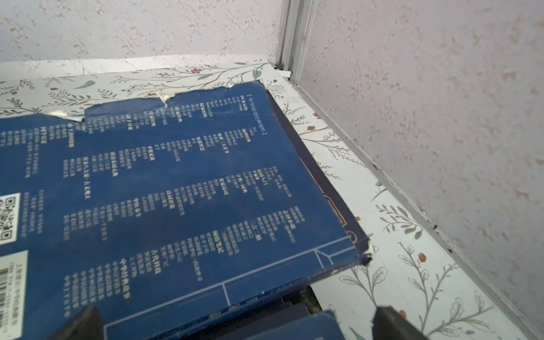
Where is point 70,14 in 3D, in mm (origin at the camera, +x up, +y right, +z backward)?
(204, -284, -358)

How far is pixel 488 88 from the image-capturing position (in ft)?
0.88

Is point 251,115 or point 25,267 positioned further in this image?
point 251,115

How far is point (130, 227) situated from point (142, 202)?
0.046ft

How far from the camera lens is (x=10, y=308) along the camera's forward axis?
0.321 feet

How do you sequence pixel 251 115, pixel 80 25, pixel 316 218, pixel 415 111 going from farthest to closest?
pixel 80 25, pixel 415 111, pixel 251 115, pixel 316 218

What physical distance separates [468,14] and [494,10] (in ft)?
0.07

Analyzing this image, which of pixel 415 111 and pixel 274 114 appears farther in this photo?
pixel 415 111

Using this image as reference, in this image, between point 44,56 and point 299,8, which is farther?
point 299,8

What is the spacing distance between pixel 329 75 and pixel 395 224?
0.27 meters

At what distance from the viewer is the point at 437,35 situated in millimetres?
298

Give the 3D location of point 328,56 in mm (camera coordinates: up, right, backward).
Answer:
(167, 85, -452)

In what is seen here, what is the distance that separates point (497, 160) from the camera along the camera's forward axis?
0.27 metres

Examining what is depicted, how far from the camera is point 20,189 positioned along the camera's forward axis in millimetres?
125

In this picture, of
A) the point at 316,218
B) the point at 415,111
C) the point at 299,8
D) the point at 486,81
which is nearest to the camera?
the point at 316,218

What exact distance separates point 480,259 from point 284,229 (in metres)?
0.25

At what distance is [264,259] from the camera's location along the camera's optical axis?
0.14 meters

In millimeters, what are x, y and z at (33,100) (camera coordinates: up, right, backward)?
(79, -292, -307)

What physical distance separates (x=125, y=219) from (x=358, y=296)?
0.16 m

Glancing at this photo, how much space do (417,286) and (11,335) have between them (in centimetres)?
23.6

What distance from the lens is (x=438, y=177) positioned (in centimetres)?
32.0

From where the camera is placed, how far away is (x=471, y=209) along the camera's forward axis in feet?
0.97

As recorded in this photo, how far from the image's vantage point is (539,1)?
230mm
